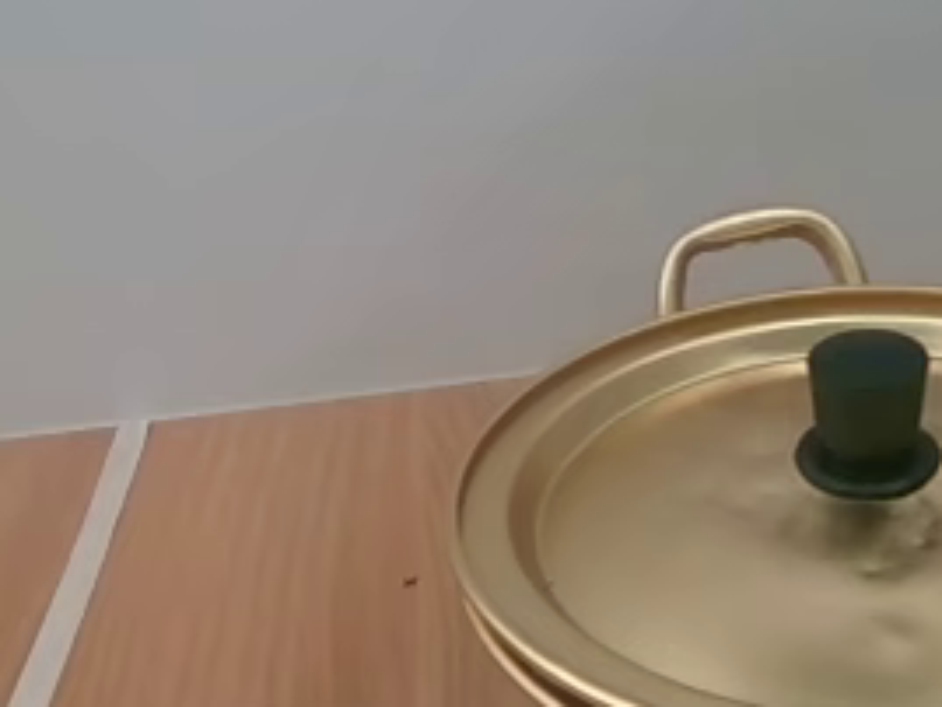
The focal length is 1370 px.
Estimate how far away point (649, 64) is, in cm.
43.3
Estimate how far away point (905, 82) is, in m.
0.435
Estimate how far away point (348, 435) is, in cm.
47.3
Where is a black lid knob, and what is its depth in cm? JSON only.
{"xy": [866, 449], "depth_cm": 26.1}
